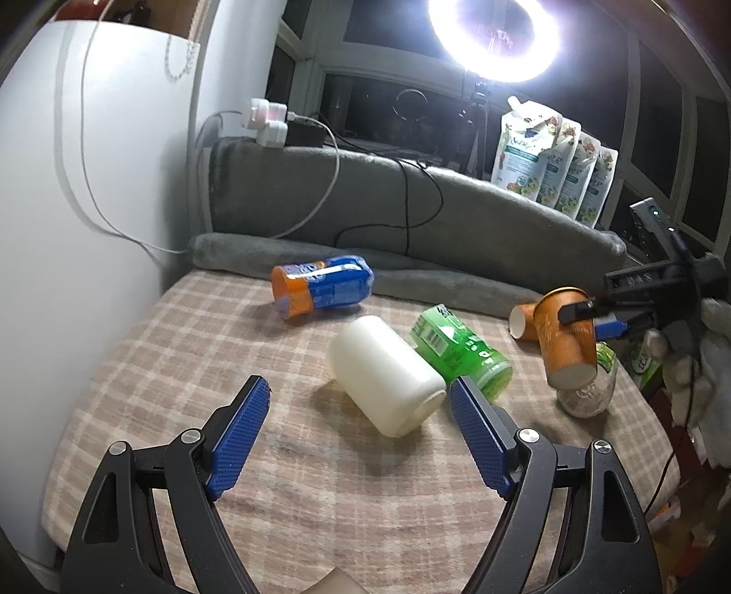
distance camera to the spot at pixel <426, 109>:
0.957 m
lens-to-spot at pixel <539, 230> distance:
0.408 m
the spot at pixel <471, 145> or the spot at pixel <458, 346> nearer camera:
the spot at pixel <458, 346>
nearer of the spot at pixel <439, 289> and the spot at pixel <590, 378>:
the spot at pixel <590, 378>
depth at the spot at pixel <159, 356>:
0.253 m
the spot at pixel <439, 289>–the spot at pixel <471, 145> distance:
0.281 m
